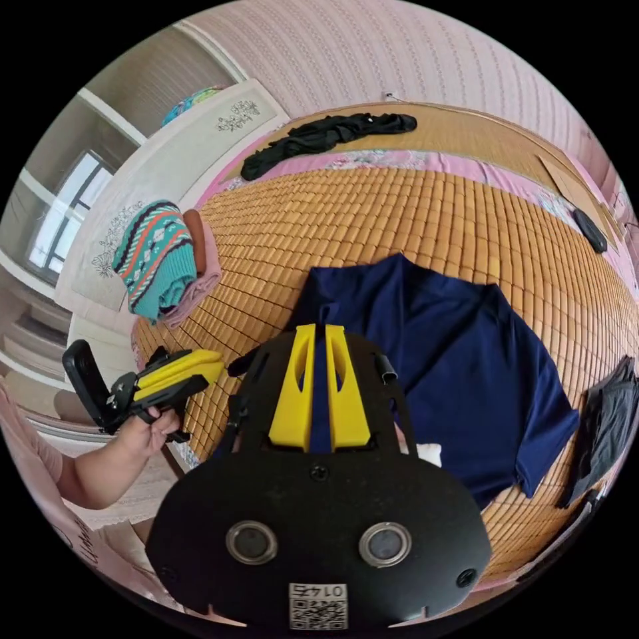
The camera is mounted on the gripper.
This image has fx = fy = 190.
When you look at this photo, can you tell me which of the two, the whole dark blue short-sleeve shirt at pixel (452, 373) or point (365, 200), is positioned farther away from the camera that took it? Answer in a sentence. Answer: Point (365, 200) is deeper.
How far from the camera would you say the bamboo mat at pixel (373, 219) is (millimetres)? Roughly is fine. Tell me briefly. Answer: Around 319 mm.
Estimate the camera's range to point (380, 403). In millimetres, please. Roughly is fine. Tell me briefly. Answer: Maybe 69 mm.
